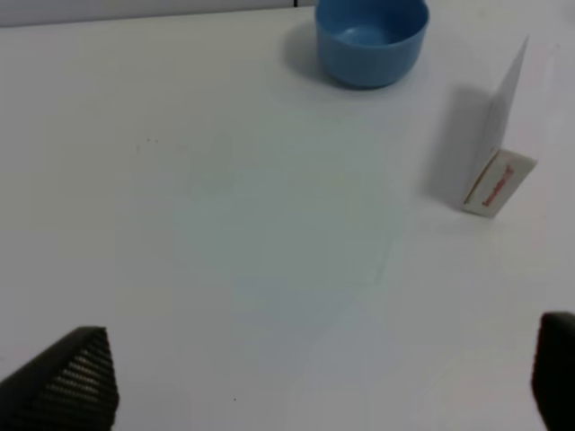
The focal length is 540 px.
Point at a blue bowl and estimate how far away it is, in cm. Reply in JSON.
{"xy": [384, 38], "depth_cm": 60.0}
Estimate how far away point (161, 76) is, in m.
0.597
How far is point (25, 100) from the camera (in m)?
0.578
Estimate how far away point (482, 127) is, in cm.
52.7
